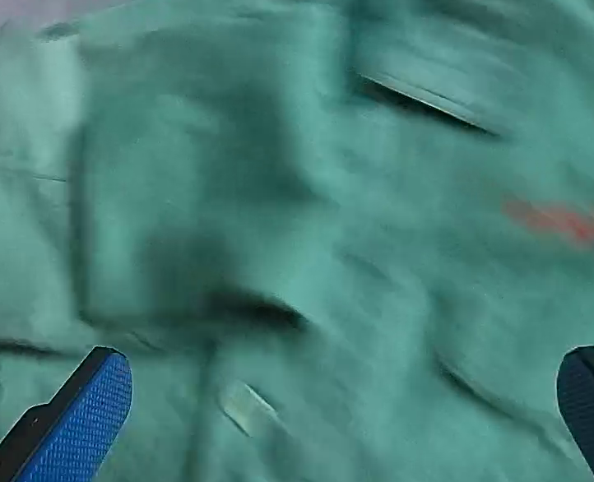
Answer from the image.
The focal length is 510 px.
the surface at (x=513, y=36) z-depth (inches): 8
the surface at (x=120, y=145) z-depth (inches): 9
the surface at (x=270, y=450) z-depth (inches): 7
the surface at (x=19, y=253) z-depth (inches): 9
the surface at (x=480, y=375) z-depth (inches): 7
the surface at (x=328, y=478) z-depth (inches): 7
